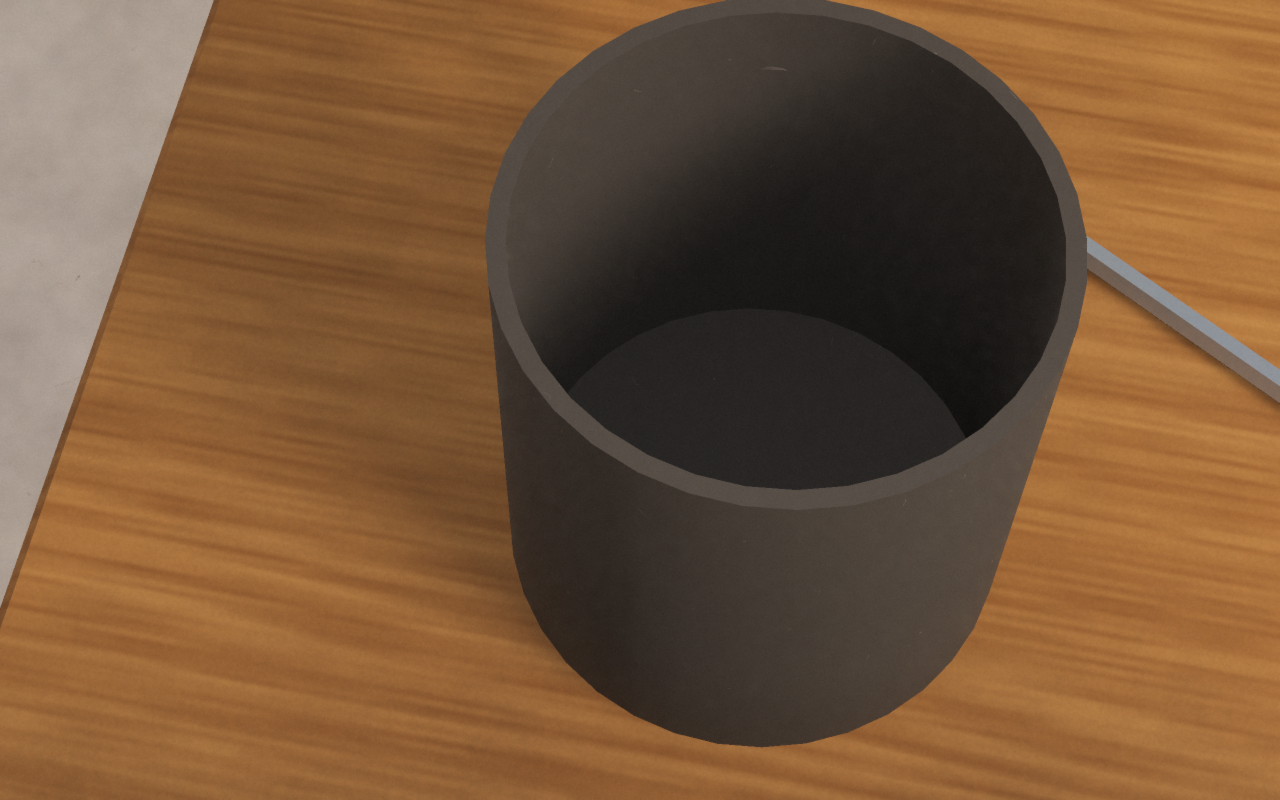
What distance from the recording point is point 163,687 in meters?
0.414

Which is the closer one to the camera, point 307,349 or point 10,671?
point 10,671

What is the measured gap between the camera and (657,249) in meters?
0.420

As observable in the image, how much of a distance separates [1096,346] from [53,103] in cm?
107.5

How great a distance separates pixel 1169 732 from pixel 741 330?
10.4 centimetres

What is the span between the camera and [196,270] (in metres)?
0.453

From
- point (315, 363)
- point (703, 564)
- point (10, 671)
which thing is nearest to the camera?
point (703, 564)

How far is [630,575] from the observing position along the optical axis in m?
0.362

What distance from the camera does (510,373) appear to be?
348mm

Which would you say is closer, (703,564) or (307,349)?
(703,564)

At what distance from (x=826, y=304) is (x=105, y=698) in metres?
0.145

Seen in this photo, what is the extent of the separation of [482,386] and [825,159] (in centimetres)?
8.2

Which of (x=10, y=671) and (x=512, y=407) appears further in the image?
(x=10, y=671)

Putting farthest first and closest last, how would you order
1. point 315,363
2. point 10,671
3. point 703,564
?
point 315,363 → point 10,671 → point 703,564

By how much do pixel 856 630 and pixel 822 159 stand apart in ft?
0.266

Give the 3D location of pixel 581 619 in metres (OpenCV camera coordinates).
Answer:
(-0.009, 0.036, 0.392)

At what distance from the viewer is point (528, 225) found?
37.1 centimetres

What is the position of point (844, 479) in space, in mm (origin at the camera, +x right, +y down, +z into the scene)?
(36, 14, 429)

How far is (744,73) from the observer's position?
1.249ft

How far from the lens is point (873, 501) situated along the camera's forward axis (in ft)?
1.079

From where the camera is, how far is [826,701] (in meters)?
0.394

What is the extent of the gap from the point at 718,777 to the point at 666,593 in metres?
0.058

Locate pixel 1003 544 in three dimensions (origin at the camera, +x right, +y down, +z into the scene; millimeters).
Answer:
(60, 24, 397)
